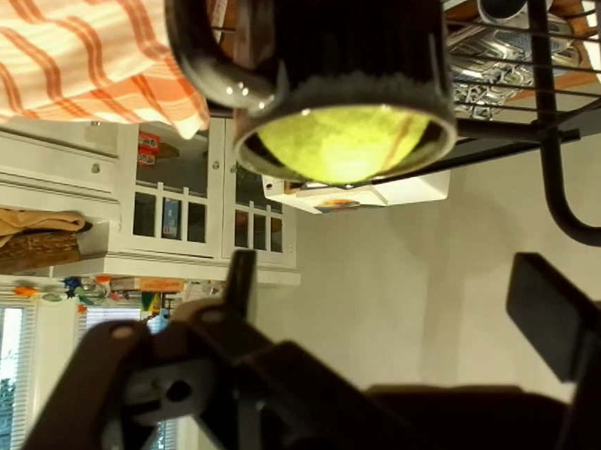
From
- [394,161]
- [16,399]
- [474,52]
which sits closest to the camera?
[394,161]

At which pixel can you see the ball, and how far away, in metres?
(343, 144), 0.163 metres

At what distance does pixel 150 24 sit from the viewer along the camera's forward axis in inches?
8.58

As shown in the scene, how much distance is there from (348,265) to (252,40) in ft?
8.078

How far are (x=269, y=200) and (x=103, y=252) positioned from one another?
1.000 metres

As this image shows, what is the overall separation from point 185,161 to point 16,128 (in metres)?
0.865

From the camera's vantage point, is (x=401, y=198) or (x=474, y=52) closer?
(x=474, y=52)

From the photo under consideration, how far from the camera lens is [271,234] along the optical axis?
2.788 meters

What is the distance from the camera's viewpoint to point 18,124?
5.599ft

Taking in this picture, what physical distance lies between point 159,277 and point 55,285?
0.452 m

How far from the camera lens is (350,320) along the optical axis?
2525 millimetres

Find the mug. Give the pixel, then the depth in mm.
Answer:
(362, 33), 145 mm

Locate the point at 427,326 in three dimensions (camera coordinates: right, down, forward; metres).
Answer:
(0.545, 0.437, 2.228)

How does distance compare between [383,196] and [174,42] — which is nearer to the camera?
[174,42]

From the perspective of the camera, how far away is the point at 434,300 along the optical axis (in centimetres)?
222.4

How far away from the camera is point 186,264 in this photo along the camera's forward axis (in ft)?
7.567

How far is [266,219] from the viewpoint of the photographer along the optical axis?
2770mm

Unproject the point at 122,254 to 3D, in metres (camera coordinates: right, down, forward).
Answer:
(-0.736, 0.122, 2.094)

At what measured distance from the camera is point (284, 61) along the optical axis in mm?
146
